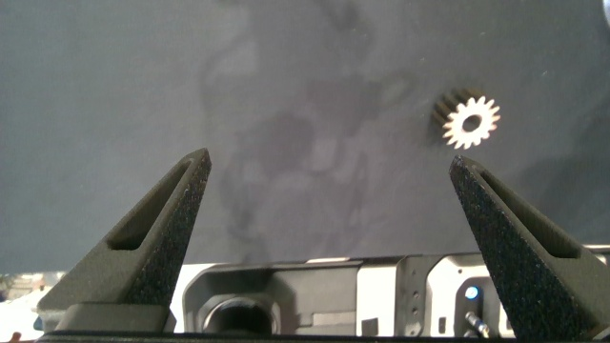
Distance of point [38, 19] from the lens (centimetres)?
Roughly 19.3 centimetres from the viewpoint.
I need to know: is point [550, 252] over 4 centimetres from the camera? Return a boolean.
True
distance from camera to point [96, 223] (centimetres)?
28.4 centimetres or so.
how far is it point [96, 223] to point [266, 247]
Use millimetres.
It comes to 160 millimetres.
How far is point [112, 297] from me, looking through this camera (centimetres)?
Point [112, 297] sits about 6.3 centimetres away.
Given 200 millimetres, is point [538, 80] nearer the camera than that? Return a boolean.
False
